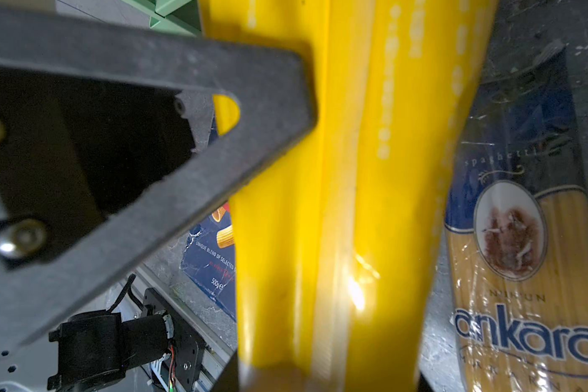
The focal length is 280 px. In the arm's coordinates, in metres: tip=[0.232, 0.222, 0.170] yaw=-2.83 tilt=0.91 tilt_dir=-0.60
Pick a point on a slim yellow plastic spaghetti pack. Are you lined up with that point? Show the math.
Slim yellow plastic spaghetti pack: at (381, 3)
Spot straight below the gripper: (447, 283)
Gap right in the image ≈ 0.046 m, after correcting for the viewing angle (in raw pixels, the point is left of the landing spot)
Gap up in the image ≈ 0.068 m
Image right, in the arm's axes = (cos(yaw), sin(yaw)) = (cos(-2.83), sin(-2.83)) = (-0.952, -0.307)
Image up, in the arm's axes = (-sin(yaw), cos(yaw)) = (0.307, -0.952)
Move = gap right × image right + gap up × image up = 0.046 × (-0.952, -0.307) + 0.068 × (0.307, -0.952) = (-0.023, -0.079) m
Target = tip + move = (0.232, 0.222) + (-0.023, -0.079) = (0.209, 0.143) m
Length of the move = √((-0.023)² + (-0.079)²) = 0.082 m
Lined up (within 0.02 m)? 0.082 ≥ 0.02, so no
